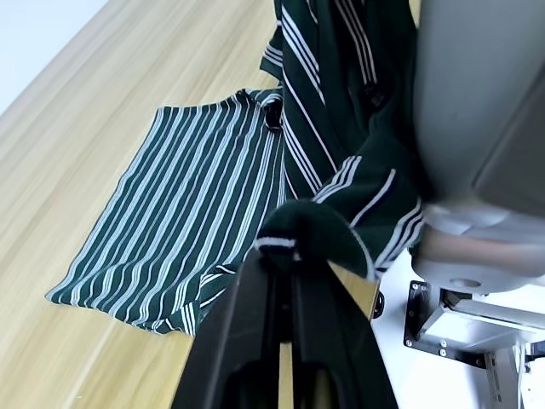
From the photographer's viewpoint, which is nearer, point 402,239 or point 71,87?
point 402,239

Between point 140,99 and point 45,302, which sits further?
point 140,99

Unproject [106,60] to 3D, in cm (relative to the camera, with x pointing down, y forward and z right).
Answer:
(-37.7, 59.9, -39.5)

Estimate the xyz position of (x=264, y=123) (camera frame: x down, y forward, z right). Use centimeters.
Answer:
(-12.4, 32.7, -1.5)

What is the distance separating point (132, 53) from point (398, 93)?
67.0 centimetres

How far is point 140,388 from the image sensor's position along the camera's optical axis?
219 millimetres

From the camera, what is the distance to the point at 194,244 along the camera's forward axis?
0.883 feet

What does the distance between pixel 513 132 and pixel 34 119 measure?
82.5 cm

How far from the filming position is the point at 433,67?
9.0 cm

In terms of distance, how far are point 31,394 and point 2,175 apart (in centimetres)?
46.7

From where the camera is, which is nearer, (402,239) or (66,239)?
(402,239)

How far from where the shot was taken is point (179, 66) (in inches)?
18.62

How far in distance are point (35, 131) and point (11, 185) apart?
5.85 inches

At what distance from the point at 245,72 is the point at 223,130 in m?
0.121

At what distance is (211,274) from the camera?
0.239 m

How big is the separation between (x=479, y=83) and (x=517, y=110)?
0.052ft

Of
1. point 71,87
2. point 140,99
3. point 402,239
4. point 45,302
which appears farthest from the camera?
point 71,87

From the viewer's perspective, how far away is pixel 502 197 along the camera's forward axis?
7.9 centimetres

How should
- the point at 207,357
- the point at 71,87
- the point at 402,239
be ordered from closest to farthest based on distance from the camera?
the point at 207,357
the point at 402,239
the point at 71,87

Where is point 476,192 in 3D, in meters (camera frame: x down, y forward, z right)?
(-0.009, 0.083, 0.064)

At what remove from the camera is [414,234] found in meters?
0.094

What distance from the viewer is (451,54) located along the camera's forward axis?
8.0cm

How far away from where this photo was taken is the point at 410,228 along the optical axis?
93 millimetres
